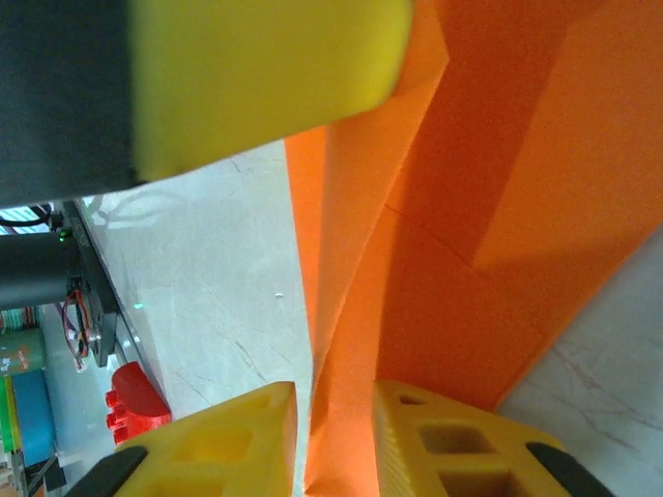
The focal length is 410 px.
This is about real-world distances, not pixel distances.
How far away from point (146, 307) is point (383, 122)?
21.0cm

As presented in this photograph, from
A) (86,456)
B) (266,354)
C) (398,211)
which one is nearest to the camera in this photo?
(398,211)

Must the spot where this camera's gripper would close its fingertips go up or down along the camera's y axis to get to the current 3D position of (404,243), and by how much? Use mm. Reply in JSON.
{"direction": "up", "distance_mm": 36}

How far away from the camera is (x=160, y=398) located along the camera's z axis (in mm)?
237

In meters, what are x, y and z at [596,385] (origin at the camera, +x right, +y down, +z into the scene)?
(0.044, 0.022, 0.065)

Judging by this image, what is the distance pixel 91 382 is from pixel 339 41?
1.454ft

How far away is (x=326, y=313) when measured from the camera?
4.27 inches

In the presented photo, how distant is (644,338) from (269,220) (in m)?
0.100

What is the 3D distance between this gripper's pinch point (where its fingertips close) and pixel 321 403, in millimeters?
23

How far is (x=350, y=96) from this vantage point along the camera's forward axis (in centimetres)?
5.4

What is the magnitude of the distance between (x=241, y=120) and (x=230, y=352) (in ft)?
0.439

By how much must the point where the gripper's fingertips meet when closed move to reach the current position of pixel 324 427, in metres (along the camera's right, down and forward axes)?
(-0.002, 0.015, 0.022)

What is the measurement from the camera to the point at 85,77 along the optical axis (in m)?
0.038

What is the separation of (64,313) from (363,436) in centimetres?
31.9

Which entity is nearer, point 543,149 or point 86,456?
point 543,149

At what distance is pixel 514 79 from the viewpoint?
0.227 ft

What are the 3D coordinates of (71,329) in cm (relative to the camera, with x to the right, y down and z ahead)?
(-21.5, 6.7, 33.9)

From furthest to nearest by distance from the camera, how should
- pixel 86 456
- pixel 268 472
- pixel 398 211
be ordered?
pixel 86 456
pixel 398 211
pixel 268 472

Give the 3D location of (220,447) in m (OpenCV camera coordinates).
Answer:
(-0.020, 0.036, 0.074)

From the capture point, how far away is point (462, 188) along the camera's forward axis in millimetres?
78

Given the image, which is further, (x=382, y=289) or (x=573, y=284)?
(x=382, y=289)

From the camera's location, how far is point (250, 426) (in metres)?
0.071

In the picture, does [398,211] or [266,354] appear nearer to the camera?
[398,211]

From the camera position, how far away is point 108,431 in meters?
0.365

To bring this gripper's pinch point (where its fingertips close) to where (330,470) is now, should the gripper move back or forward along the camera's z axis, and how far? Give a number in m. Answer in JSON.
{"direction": "forward", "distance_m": 0.023}

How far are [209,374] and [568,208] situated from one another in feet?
0.521

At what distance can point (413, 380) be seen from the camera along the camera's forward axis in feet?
0.302
